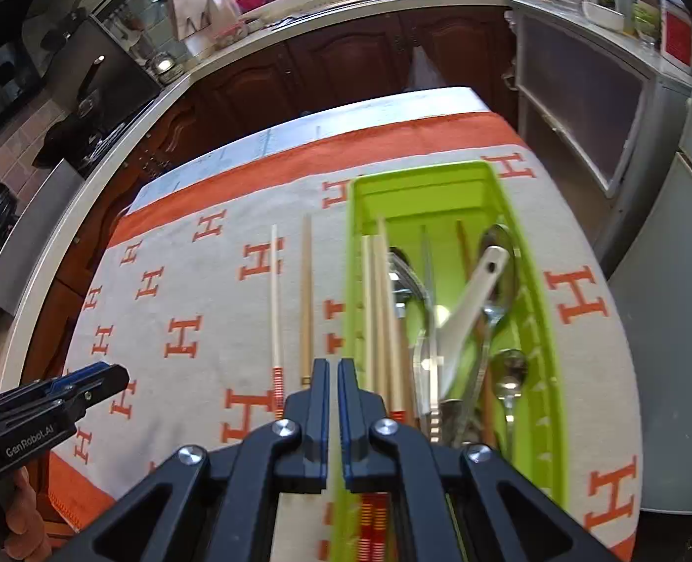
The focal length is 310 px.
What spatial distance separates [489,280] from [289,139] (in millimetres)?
360

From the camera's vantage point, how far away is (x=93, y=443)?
221 millimetres

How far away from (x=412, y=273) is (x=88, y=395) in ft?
0.761

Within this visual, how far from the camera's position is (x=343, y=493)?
0.407 ft

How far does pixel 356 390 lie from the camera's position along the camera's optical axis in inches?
3.85

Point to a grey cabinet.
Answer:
(587,111)

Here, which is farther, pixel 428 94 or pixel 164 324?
pixel 428 94

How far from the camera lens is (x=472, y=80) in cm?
79.2

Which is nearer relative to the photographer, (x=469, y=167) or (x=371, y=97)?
(x=469, y=167)

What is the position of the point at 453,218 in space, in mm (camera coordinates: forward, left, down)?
(243, -92, -54)

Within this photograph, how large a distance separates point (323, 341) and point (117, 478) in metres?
0.268

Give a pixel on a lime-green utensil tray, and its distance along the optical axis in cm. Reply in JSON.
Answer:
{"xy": [536, 294], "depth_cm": 14.9}

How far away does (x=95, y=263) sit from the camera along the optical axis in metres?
0.474

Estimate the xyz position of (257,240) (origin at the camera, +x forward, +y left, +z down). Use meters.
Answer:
(0.299, 0.090, -0.041)

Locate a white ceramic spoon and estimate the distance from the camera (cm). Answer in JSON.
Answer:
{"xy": [474, 304], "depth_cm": 17.2}

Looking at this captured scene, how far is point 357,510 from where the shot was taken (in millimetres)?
124

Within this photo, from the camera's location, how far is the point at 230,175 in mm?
394

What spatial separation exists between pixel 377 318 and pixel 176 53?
1285 millimetres

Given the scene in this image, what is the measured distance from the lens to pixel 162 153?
0.678 metres

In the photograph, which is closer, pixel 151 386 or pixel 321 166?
pixel 151 386
